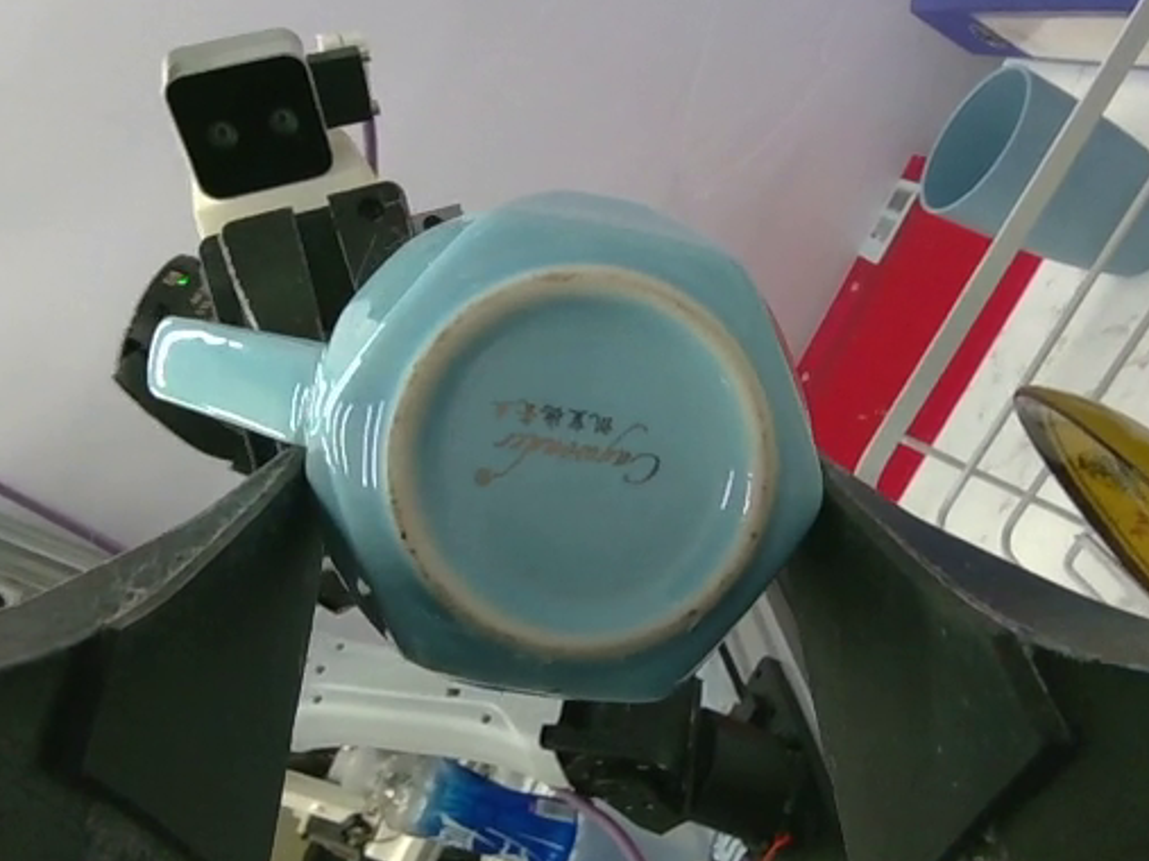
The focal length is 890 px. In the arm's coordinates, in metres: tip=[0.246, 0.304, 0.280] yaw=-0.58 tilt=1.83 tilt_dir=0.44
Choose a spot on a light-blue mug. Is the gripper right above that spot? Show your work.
Light-blue mug: pixel (547, 418)
Where the gripper would land: (559, 463)
Error right in the picture ≈ 0.020 m
Error up in the picture ≈ -0.040 m (as if seen from straight overhead; perspective puts the point's pixel above the landing spot)
Picture right, in the arm's axes = (cos(yaw), sin(yaw)) = (cos(-0.58), sin(-0.58)) = (0.836, -0.548)
Picture up, in the arm's axes = (-sin(yaw), cos(yaw)) = (0.548, 0.836)
Move = error right × picture right + error up × picture up = 0.020 × (0.836, -0.548) + (-0.040) × (0.548, 0.836) = (-0.005, -0.044) m
Target = tip + move = (0.246, 0.304) + (-0.005, -0.044) = (0.241, 0.260) m
Distance to move = √((-0.005)² + (-0.044)²) = 0.044 m
Lined up (within 0.02 m)? 0.044 ≥ 0.02, so no
